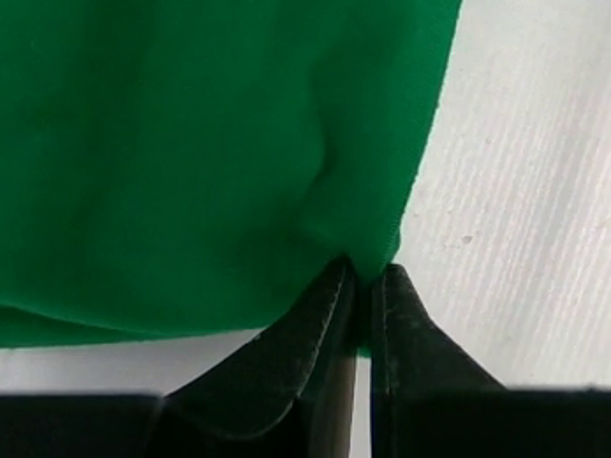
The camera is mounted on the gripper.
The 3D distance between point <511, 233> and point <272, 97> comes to 80 mm.
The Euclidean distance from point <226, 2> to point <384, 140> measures 46 mm.
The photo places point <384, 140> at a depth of 157 mm.
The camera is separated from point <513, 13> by 171 mm.
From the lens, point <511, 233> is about 189 mm away.
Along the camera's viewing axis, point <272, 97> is 153 mm out.
